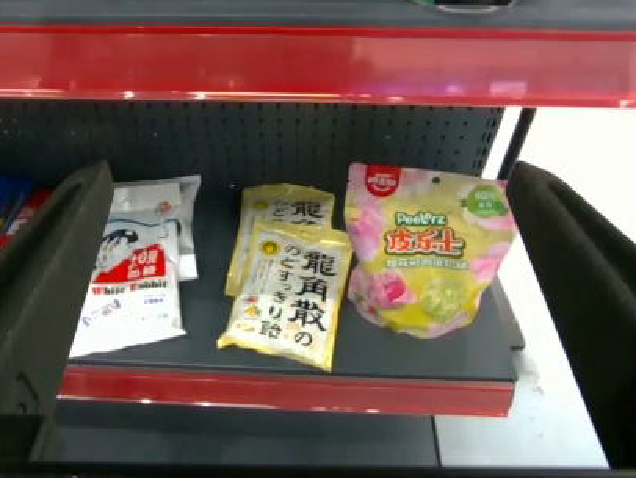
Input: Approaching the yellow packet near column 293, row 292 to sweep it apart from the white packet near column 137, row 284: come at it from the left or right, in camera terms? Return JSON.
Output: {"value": "left"}
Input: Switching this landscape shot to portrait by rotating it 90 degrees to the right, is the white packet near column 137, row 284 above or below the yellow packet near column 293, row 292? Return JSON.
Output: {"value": "above"}
